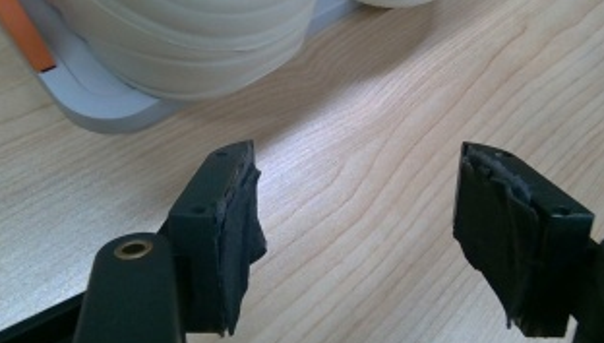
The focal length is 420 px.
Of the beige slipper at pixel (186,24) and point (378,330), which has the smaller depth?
The beige slipper at pixel (186,24).
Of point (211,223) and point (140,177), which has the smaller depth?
Point (211,223).
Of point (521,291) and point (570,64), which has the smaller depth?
Point (521,291).
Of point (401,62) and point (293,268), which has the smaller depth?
Point (293,268).
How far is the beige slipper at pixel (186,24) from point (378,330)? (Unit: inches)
5.0 in.
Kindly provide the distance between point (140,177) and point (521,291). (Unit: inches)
5.2 in.
